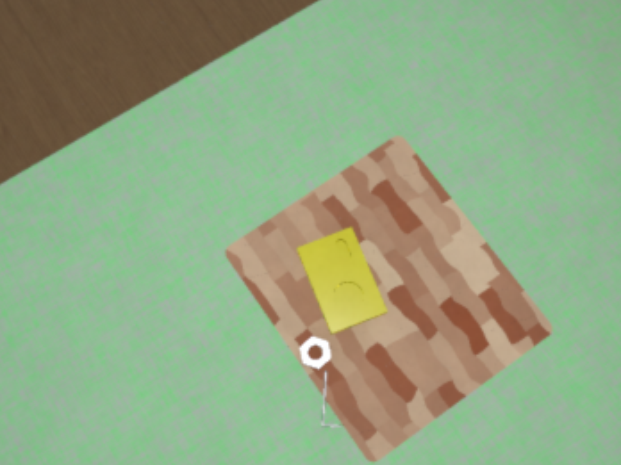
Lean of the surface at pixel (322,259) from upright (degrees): 90°
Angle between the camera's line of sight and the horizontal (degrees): 74°
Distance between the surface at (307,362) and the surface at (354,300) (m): 0.096 meters
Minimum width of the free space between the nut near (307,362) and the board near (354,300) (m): 0.012 meters
